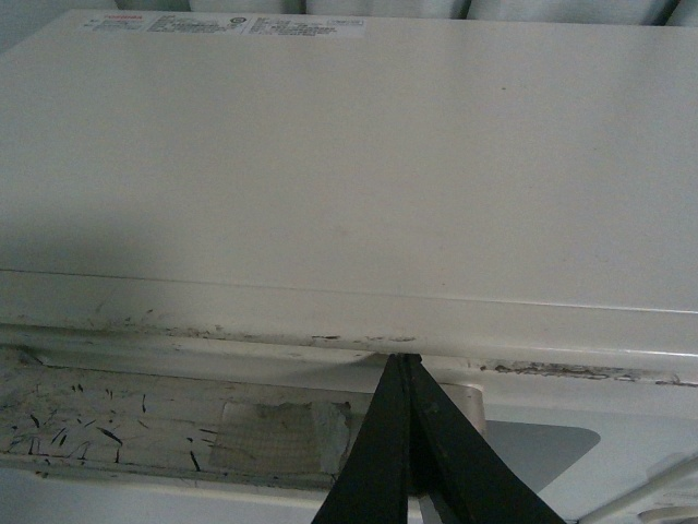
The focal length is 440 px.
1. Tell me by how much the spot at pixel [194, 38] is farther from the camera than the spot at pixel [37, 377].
Approx. 11.6 centimetres
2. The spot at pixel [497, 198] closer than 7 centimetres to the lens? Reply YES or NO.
NO
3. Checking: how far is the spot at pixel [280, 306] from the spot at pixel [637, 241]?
Approx. 9.5 centimetres
